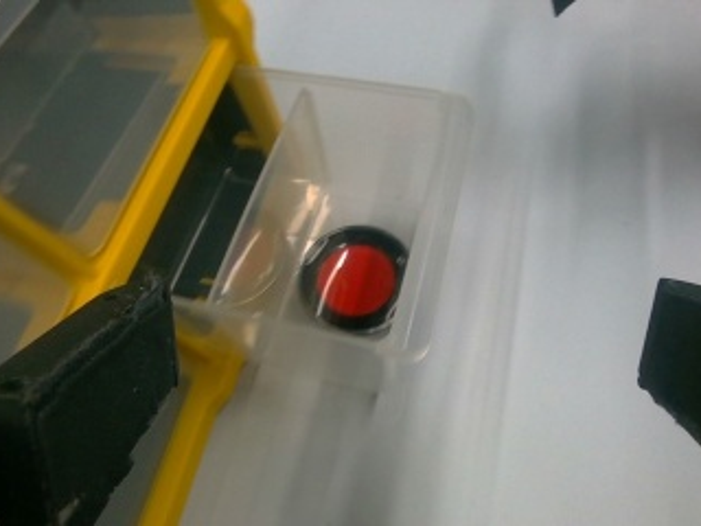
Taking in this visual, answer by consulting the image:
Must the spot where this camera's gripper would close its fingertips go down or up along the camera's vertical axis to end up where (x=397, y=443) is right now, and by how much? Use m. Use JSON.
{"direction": "down", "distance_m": 0.083}

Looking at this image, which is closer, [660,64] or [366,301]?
[366,301]

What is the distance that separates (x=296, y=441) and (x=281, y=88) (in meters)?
0.176

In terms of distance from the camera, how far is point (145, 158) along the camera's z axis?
18.5 cm

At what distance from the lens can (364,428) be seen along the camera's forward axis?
0.244 metres

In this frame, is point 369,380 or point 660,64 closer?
point 369,380

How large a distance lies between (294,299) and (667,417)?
0.197m

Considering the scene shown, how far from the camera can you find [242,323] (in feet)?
0.580

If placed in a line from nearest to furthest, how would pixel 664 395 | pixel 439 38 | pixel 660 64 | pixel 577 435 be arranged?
pixel 664 395
pixel 577 435
pixel 660 64
pixel 439 38

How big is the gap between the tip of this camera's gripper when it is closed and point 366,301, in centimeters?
13.1

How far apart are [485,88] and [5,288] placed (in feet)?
1.009

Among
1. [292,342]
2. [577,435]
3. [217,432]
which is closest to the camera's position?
[292,342]

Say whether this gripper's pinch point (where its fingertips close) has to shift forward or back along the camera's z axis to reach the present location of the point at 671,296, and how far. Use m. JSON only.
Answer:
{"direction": "back", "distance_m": 0.033}

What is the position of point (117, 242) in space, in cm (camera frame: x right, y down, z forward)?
(-8.2, -0.7, 17.0)

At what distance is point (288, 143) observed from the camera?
0.224 meters

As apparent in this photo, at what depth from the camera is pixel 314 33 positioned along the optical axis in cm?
38.9

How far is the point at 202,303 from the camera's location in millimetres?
172

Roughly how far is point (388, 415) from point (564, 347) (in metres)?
0.099

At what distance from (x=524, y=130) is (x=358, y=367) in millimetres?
208

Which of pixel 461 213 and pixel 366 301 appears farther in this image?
pixel 461 213

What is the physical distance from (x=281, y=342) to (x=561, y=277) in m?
0.166

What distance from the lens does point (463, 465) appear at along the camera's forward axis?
0.229m

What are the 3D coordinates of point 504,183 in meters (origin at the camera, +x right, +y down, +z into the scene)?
(0.098, -0.051, 0.298)

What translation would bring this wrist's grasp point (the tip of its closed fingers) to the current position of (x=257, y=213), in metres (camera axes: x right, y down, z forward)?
(-0.054, -0.029, 0.095)

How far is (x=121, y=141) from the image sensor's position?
17.5 cm

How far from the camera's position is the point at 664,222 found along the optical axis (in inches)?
10.58

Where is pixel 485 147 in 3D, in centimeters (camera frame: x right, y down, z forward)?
(9.0, -7.6, 31.3)
